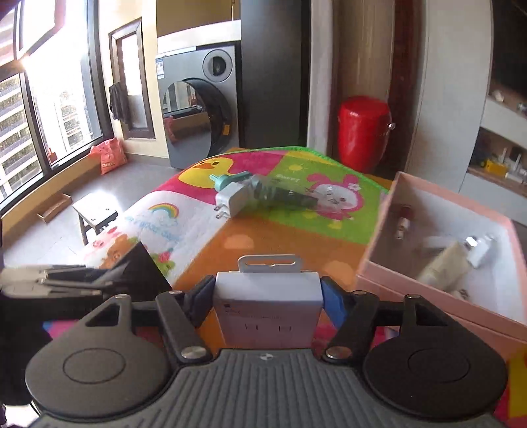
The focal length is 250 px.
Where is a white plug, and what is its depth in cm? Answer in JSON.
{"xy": [231, 200], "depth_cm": 31.5}
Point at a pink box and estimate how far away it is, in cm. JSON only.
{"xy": [432, 208], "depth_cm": 29.3}
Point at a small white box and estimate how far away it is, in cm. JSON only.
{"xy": [266, 307], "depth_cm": 11.6}
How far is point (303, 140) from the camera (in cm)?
119.0
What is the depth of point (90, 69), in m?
1.410
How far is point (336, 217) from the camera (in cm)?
33.3
